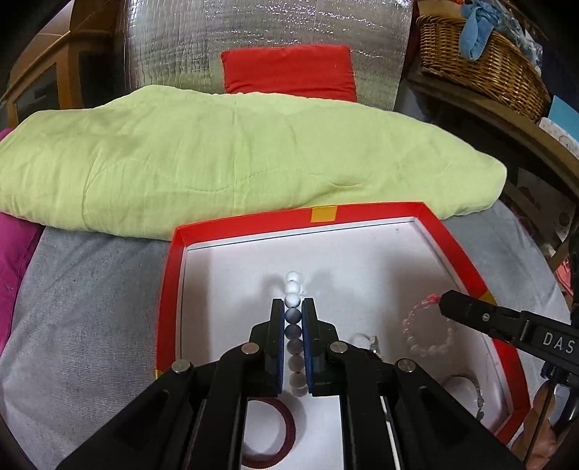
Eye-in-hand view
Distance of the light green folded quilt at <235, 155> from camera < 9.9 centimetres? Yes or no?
no
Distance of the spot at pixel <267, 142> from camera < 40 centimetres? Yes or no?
yes
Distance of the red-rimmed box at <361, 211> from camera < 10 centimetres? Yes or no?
no
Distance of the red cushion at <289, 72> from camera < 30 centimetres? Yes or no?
no
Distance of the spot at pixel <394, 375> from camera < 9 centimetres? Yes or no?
yes
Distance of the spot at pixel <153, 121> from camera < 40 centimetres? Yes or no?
yes
